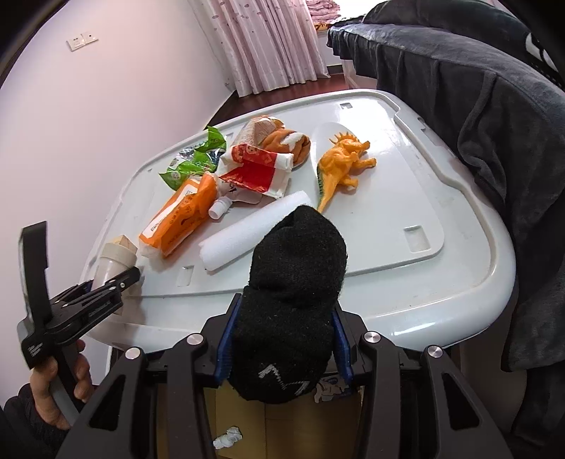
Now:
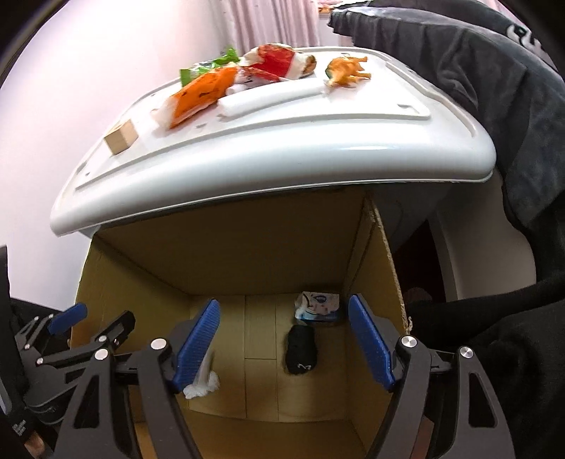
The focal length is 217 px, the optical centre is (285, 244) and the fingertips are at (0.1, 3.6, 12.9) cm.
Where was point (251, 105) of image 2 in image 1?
[229, 255]
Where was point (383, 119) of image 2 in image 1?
[381, 272]
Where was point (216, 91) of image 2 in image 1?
[198, 214]
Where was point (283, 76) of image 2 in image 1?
[267, 187]
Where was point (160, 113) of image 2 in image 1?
[148, 249]
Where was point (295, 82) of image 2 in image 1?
[279, 203]
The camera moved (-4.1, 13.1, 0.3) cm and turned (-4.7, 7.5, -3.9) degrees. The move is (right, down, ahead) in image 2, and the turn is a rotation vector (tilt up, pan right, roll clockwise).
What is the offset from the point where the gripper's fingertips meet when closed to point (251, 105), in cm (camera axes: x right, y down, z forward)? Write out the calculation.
Same point in image 1: (229, 255)
Lens distortion: too large to triangulate
Depth ≈ 18.5 cm
Right of the camera ≈ -3.3 cm
Down from the camera ≈ -14.0 cm
From the fingertips = (right, down, depth) − fingertips = (-3.3, -14.0, 18.5) − (0.1, 3.6, 12.9) = (-3.4, -17.6, 5.6) cm
Between the fingers? no
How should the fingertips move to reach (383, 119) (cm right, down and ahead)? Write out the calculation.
Same point in image 1: (381, 272)
Lens distortion: too large to triangulate
Depth ≈ 16.5 cm
Right of the camera ≈ 9.3 cm
Down from the camera ≈ -11.9 cm
From the fingertips = (right, down, depth) − fingertips = (9.3, -11.9, 16.5) − (0.1, 3.6, 12.9) = (9.2, -15.5, 3.6) cm
Between the fingers? no
